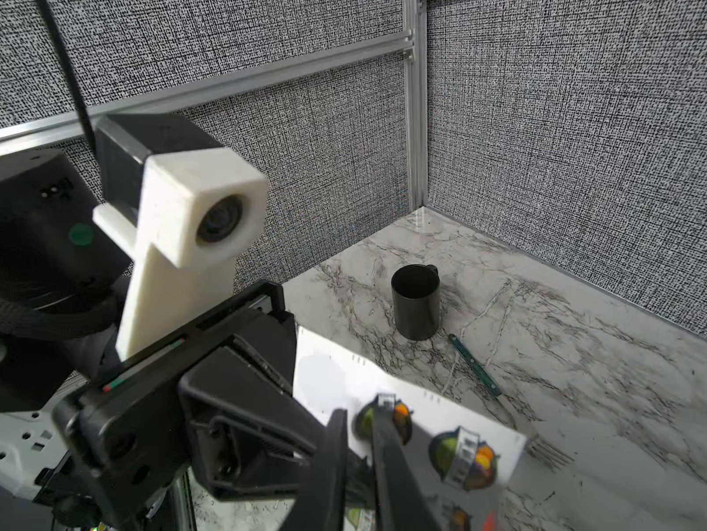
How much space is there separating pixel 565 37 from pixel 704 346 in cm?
49.8

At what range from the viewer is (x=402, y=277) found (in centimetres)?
53.6

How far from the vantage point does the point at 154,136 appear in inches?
3.63

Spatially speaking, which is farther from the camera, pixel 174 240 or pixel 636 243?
pixel 636 243

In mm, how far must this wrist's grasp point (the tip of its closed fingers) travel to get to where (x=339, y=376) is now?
17

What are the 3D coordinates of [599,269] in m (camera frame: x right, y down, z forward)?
(0.482, 0.007, 0.567)

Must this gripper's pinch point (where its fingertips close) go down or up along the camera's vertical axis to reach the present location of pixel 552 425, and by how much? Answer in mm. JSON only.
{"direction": "down", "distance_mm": 152}

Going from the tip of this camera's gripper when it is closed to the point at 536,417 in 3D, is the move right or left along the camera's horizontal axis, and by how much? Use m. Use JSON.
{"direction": "right", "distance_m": 0.251}

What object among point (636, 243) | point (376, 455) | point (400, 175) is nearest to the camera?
point (376, 455)

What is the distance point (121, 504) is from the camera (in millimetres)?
108

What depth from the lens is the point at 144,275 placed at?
0.096 metres

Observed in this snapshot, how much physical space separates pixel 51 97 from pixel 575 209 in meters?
0.897

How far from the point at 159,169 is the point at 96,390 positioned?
0.079 m

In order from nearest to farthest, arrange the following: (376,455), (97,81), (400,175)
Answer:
(376,455) → (97,81) → (400,175)

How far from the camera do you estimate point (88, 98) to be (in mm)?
463

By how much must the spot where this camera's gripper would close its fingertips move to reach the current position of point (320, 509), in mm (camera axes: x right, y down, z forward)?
(-9, -3, -36)

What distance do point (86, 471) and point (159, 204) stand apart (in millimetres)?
89

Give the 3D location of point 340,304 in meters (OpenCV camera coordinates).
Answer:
(-0.027, 0.077, 0.636)

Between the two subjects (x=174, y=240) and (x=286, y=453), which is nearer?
(x=174, y=240)

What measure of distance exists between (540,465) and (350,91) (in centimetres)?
72.2

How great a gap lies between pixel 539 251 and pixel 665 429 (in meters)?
0.367

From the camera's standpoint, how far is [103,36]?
443 mm

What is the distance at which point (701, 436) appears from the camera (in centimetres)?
36.1

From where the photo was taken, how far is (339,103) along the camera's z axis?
0.676m

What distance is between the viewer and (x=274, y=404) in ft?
0.369

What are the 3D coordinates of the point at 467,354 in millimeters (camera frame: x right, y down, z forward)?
(190, 136, 490)
